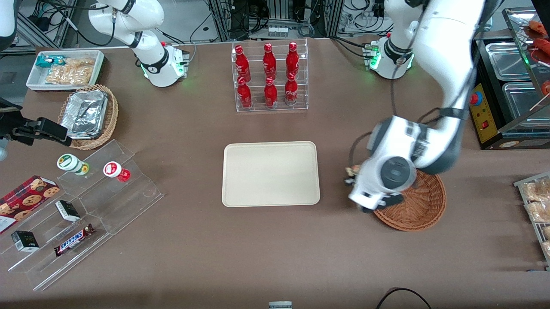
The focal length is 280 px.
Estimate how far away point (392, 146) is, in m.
0.59
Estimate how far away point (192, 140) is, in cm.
119.2
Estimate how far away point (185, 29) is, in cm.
235.5
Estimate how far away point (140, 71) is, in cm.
134.3
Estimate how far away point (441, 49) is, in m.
0.57
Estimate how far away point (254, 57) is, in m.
1.33
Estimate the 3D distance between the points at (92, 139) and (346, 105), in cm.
107.7
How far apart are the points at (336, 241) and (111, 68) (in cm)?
129.1
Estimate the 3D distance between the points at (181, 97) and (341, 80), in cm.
72.5
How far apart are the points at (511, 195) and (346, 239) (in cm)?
63.5
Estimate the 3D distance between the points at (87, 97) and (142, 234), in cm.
66.7
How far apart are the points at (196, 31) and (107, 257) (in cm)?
191.5
